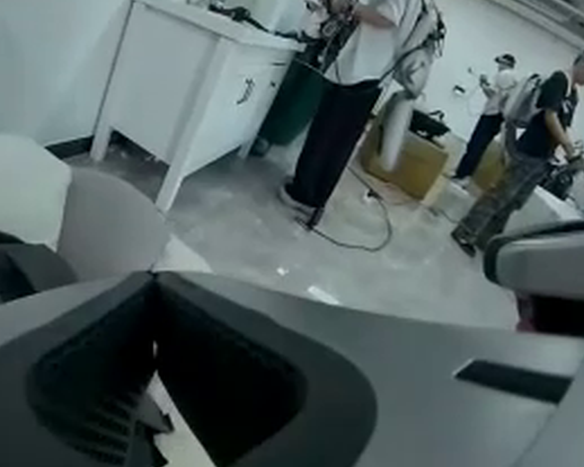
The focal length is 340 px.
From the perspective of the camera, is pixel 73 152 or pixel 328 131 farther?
pixel 328 131

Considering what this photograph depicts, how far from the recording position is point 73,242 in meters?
0.589

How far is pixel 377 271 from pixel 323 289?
44.4 cm

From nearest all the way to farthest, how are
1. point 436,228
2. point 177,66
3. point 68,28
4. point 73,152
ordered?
point 68,28, point 177,66, point 73,152, point 436,228

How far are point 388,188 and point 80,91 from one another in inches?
100.03

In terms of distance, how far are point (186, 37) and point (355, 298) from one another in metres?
1.275

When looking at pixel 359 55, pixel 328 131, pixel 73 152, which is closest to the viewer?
pixel 73 152

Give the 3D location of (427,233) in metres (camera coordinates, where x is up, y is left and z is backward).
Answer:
(-0.030, -0.954, -2.627)

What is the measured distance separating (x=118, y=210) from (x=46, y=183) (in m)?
0.160

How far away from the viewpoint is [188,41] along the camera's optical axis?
101.7 centimetres

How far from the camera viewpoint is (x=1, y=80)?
2.235 ft

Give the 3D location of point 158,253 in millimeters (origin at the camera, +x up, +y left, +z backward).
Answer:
(-55, 278, -726)

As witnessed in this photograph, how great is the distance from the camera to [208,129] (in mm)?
1252

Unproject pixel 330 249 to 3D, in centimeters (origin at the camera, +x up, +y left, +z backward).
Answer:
(-7.7, -18.5, -181.0)

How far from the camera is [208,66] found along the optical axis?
104.9cm

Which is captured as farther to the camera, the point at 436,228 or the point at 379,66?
the point at 436,228

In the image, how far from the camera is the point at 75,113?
43.09 inches

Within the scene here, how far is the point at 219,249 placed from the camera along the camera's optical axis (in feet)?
4.546

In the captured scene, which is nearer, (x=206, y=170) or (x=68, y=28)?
(x=68, y=28)

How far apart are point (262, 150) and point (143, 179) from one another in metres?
1.037

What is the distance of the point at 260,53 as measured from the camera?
1.286m

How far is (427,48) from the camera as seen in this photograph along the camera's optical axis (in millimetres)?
1436

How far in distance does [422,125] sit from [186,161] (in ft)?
8.459
